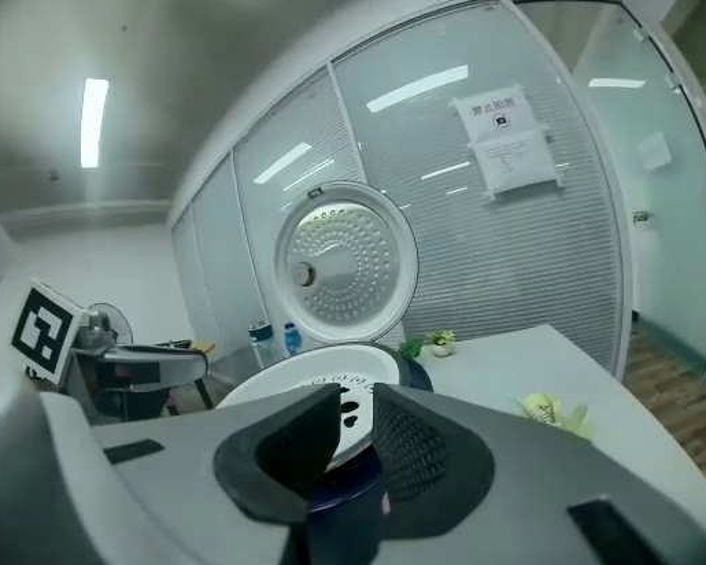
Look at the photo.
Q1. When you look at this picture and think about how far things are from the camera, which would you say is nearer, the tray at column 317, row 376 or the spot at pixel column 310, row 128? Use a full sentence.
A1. The nearer to the camera, of the tray at column 317, row 376 and the spot at pixel column 310, row 128, is the tray at column 317, row 376.

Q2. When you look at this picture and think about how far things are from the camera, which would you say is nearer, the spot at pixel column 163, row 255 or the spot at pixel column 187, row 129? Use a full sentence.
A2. The nearer to the camera, of the spot at pixel column 163, row 255 and the spot at pixel column 187, row 129, is the spot at pixel column 187, row 129.

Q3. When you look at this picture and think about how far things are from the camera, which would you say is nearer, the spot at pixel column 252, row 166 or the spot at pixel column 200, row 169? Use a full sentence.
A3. The nearer to the camera, of the spot at pixel column 252, row 166 and the spot at pixel column 200, row 169, is the spot at pixel column 252, row 166.

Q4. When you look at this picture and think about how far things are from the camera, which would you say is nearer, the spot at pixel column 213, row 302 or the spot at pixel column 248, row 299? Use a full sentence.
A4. The nearer to the camera, of the spot at pixel column 213, row 302 and the spot at pixel column 248, row 299, is the spot at pixel column 248, row 299.

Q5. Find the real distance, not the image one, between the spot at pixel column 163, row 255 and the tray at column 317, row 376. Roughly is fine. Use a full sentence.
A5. Measured in 3D, the distance from the spot at pixel column 163, row 255 to the tray at column 317, row 376 is 366cm.

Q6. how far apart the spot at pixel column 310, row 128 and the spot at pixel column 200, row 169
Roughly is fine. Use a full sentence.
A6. The actual distance between the spot at pixel column 310, row 128 and the spot at pixel column 200, row 169 is close to 160cm.

